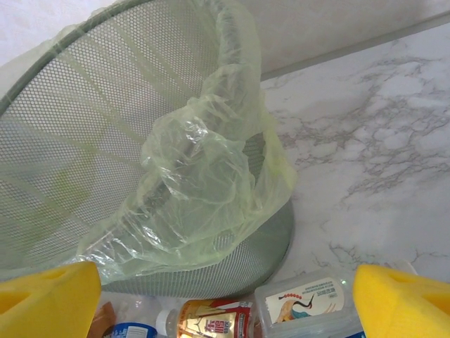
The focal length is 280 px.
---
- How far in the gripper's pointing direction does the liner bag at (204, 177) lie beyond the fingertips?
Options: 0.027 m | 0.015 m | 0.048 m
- 0.048 m
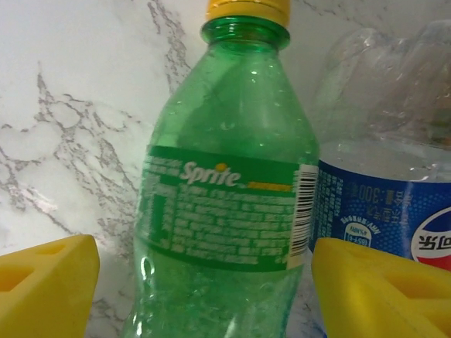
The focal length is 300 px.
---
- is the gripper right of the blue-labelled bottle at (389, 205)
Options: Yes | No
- No
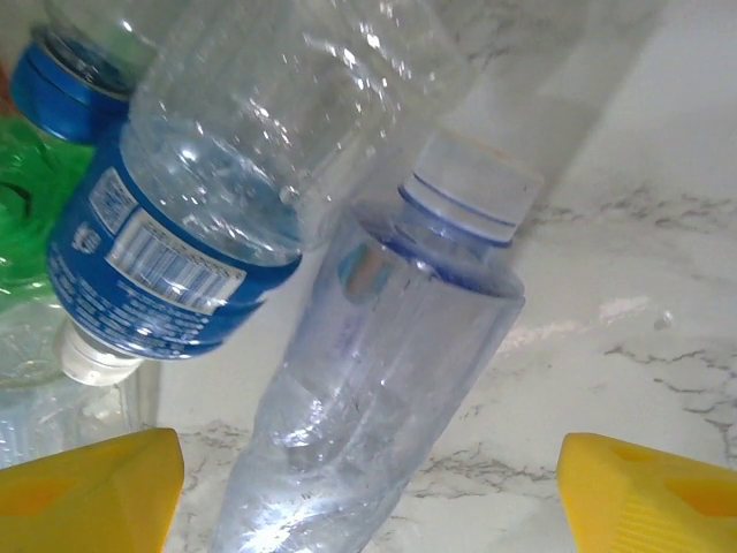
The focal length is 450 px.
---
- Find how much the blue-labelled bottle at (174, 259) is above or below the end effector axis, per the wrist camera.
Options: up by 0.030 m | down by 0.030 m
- up by 0.030 m
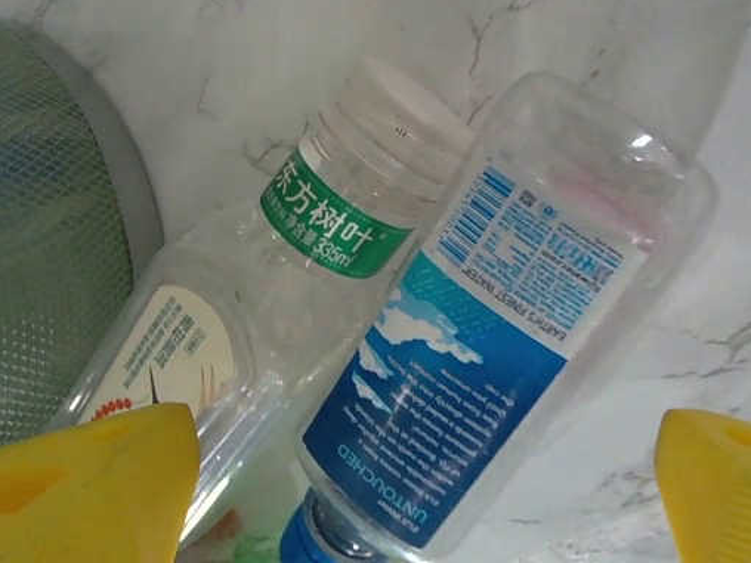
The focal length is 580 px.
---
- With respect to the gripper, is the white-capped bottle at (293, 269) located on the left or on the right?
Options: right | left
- left
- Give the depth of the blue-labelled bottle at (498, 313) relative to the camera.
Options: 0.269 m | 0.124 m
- 0.124 m
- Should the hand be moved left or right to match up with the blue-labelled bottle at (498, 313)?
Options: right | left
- right
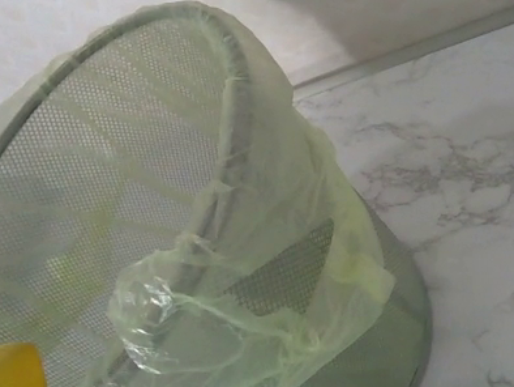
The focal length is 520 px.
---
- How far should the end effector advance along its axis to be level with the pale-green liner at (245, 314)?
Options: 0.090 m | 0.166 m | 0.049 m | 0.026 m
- 0.090 m
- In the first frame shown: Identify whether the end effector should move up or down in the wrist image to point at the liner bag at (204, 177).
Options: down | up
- up
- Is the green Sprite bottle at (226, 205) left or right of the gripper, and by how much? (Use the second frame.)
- right by 0.006 m
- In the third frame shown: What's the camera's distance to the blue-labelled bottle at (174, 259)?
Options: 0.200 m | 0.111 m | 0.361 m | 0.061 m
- 0.111 m
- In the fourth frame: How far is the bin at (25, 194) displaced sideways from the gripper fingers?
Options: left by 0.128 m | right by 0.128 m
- left by 0.128 m
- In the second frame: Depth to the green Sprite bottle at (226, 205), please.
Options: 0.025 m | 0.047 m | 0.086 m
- 0.086 m
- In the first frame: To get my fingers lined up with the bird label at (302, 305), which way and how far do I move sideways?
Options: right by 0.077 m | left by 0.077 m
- right by 0.077 m
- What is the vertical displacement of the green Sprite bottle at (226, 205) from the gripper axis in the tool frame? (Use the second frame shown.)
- up by 0.019 m
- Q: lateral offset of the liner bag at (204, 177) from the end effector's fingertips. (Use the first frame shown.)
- left by 0.011 m
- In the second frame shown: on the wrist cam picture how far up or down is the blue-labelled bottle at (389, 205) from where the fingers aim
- up by 0.012 m
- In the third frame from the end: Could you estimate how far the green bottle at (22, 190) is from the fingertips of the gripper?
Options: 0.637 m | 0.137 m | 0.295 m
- 0.137 m
